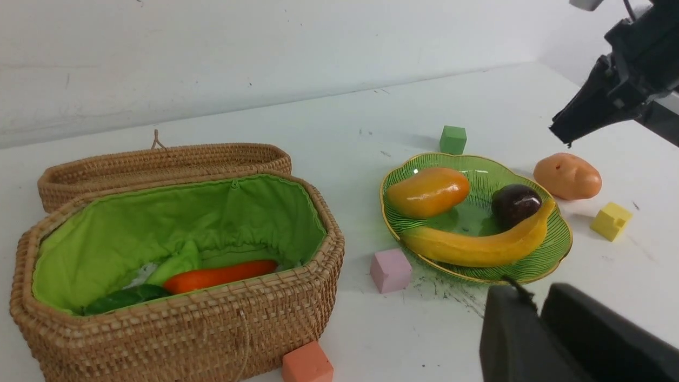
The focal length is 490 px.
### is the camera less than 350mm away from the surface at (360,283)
no

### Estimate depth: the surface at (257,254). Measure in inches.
approximately 21.6in

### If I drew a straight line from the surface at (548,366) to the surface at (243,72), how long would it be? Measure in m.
approximately 0.768m

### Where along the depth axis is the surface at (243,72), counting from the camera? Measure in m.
approximately 0.794m

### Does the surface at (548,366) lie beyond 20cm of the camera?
no

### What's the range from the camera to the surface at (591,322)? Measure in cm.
approximately 9.7cm

